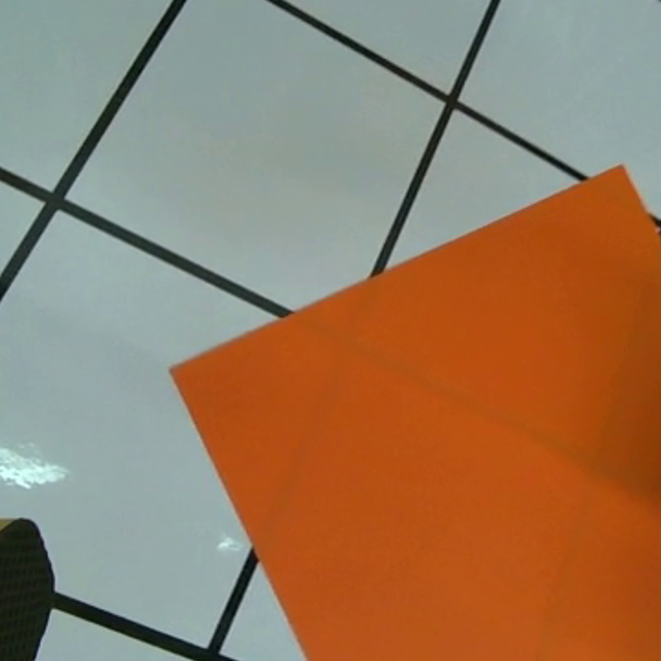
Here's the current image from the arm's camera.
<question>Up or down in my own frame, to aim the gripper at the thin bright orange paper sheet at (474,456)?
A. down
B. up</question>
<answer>A. down</answer>
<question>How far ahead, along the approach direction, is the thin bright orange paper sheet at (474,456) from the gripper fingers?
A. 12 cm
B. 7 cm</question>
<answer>A. 12 cm</answer>
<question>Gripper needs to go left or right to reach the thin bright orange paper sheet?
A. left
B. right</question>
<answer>B. right</answer>
